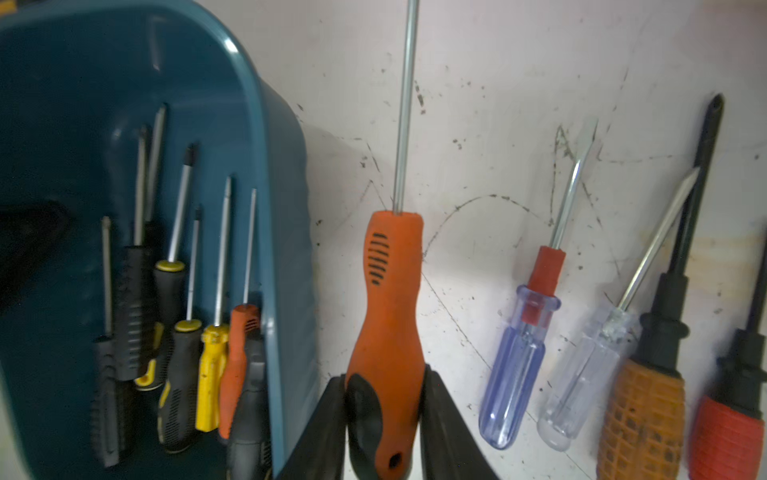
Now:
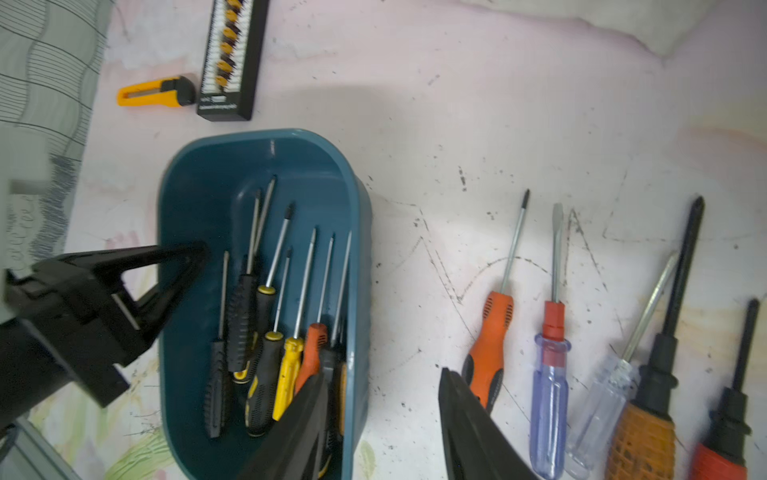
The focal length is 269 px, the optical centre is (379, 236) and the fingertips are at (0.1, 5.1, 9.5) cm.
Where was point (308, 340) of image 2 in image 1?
[233, 328]
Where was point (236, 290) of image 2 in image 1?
[122, 269]
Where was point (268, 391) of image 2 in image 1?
[186, 396]
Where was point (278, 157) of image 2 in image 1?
[167, 74]
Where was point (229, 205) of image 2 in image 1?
[100, 150]
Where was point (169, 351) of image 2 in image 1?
[16, 363]
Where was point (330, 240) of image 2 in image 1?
[253, 191]
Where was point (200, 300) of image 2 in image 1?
[71, 286]
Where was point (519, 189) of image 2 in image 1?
[492, 105]
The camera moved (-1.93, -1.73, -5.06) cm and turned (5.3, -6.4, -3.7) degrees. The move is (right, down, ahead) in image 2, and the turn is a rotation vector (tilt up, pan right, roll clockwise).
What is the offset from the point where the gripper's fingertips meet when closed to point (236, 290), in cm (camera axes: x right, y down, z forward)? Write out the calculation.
Same point in image 1: (122, 269)
Lens distortion: small
Without the rotation = (122, 269) rotated by (-5.3, 6.4, 3.7) degrees = (169, 276)
Shift in x = 169 − 236 = -67 px
Pixels from centre = 169 − 379 = -210 px
Depth = (focal length × move right − pixels from centre × move ahead) / shift = (269 × (-1.93) − (-210) × (-5.06)) / (-67) = (-519.17 − 1062.6) / (-67) = -1581.77 / (-67) = 23.6 cm
Right of the camera ≈ -12.5 cm
Down from the camera ≈ 4.4 cm
Offset = (right, down, depth) − fingertips = (-12.5, 4.4, 23.6) − (0.1, 5.1, 9.5) = (-12.6, -0.7, 14.1) cm
Would the fingertips close on that exact spot? no
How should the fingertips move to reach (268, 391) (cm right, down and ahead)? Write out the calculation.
Same point in image 1: (186, 396)
Lens distortion: small
Without the rotation = (186, 396) rotated by (-5.3, 6.4, 3.7) degrees = (209, 406)
Shift in x = 209 − 268 = -59 px
Pixels from centre = 209 − 379 = -170 px
Depth = (focal length × move right − pixels from centre × move ahead) / shift = (269 × (-1.93) − (-170) × (-5.06)) / (-59) = (-519.17 − 860.2) / (-59) = -1379.37 / (-59) = 23.4 cm
Right of the camera ≈ -9.6 cm
Down from the camera ≈ 12.6 cm
Offset = (right, down, depth) − fingertips = (-9.6, 12.6, 23.4) − (0.1, 5.1, 9.5) = (-9.7, 7.5, 13.9) cm
Would the fingertips close on that exact spot? no
